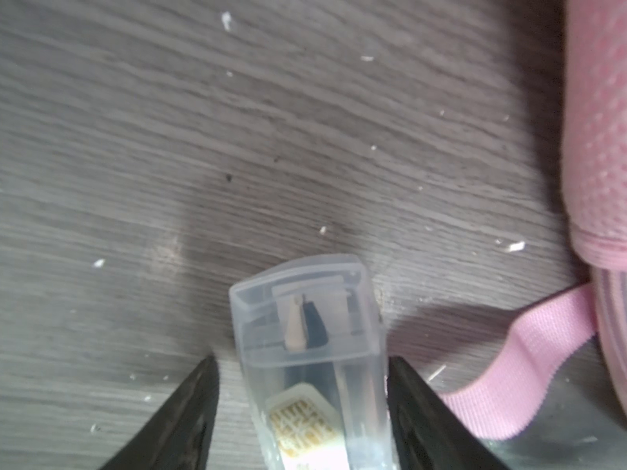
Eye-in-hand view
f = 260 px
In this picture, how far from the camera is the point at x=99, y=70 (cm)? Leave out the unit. 6.0
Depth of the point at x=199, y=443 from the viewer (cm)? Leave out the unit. 8.1
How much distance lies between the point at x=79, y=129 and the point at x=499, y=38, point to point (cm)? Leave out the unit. 11.4
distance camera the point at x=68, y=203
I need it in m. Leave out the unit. 0.068
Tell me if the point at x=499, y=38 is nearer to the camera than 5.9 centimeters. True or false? false
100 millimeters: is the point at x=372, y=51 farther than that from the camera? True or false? false
